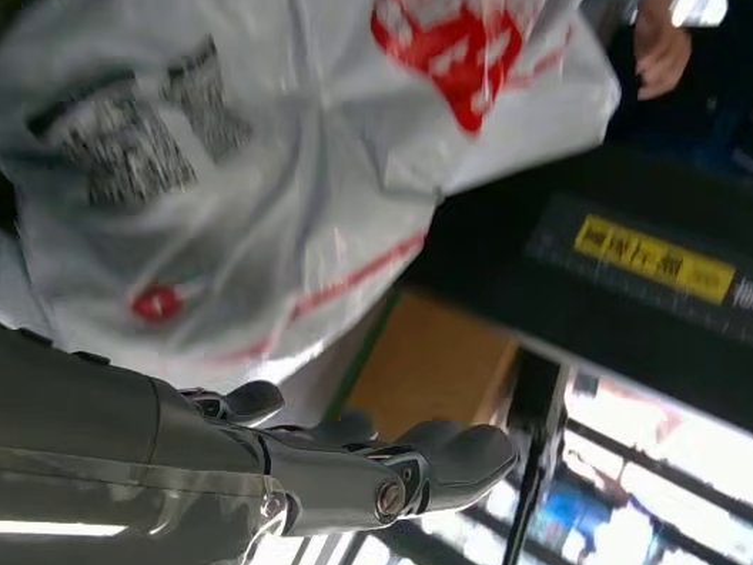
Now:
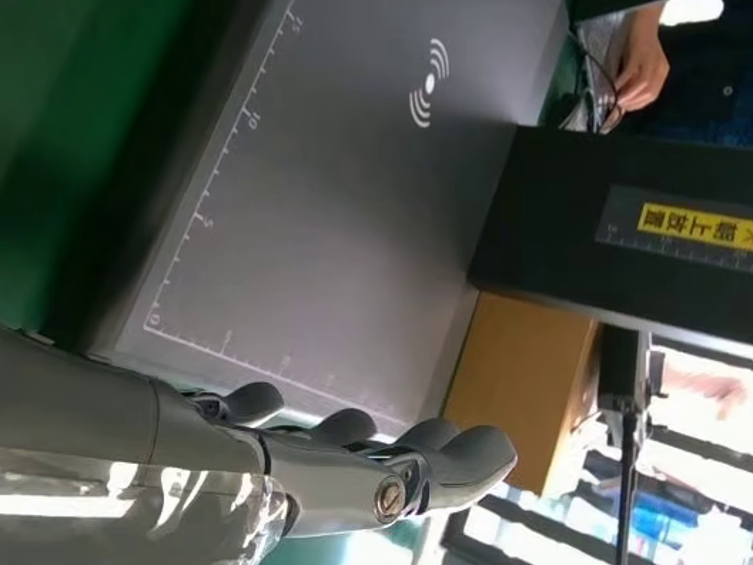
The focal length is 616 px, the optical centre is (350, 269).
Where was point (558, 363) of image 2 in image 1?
[470, 376]
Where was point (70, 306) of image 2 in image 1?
out of view
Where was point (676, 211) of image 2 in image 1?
[620, 232]
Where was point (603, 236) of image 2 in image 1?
[535, 249]
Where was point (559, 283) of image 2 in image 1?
[478, 294]
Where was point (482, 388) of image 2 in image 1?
[386, 390]
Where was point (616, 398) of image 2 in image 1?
[527, 421]
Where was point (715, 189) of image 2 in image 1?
[668, 215]
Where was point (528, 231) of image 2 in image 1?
[454, 229]
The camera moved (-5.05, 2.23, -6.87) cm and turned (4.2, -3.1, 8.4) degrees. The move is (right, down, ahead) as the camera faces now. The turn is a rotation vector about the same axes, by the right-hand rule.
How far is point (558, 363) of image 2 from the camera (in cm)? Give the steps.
Match in image 1: (470, 376)
Lens distortion: small
With the camera's turn undone = (470, 376) rotated by (-4.2, 3.1, -8.4) degrees = (525, 403)
Parallax in y = 403 − 363 = 40 px
Pixels from centre = 403 − 269 = 134 px
Depth = (focal length × move down − pixels from centre × move ahead) ÷ parallax = (616 × 2.23 − 134 × (-6.87)) ÷ 40 = (1373.68 − (-920.58)) ÷ 40 = 2294.26 ÷ 40 = 57.4 cm
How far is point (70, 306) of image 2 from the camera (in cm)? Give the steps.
Match in image 1: out of view, so can't triangulate
Depth ≈ 23.8 cm
